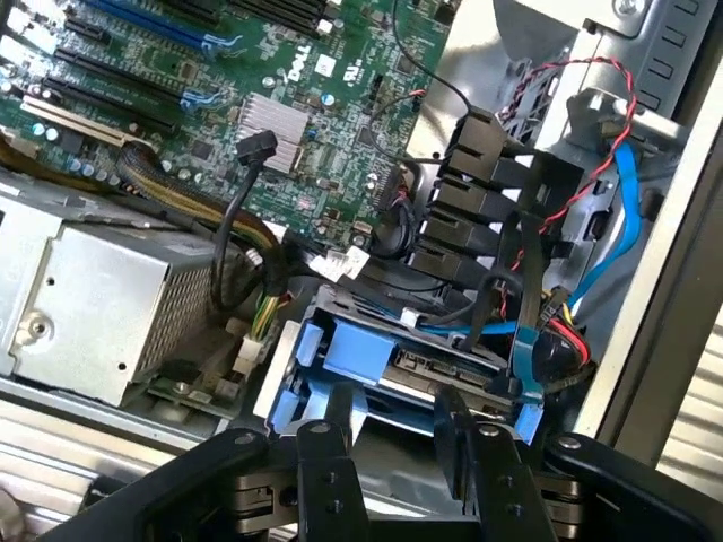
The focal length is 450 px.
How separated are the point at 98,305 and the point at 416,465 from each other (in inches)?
6.95

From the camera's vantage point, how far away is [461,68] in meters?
0.34

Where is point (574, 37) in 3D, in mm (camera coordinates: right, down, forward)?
(124, -138, 255)

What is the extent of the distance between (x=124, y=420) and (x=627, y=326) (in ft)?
0.70

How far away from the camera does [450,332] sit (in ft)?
0.80

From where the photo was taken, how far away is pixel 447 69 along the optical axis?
33.7 cm

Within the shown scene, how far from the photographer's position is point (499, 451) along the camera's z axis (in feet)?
0.32

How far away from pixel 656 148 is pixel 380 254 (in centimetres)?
18.1

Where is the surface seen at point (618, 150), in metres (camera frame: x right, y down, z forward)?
(0.122, -0.059, 0.208)

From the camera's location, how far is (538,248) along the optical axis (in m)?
0.18

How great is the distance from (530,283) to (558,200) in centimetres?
11.1

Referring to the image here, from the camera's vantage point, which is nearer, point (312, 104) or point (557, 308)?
point (557, 308)

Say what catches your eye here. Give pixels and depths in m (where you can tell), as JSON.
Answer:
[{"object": "disk", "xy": [436, 364], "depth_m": 0.205}, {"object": "blue data cable", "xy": [627, 216]}]

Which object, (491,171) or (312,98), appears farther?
(312,98)

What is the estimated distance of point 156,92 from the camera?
0.30 meters

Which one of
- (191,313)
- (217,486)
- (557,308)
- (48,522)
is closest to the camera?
(217,486)

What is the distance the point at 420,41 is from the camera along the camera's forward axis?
32.4 centimetres

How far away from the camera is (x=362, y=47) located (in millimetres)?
321
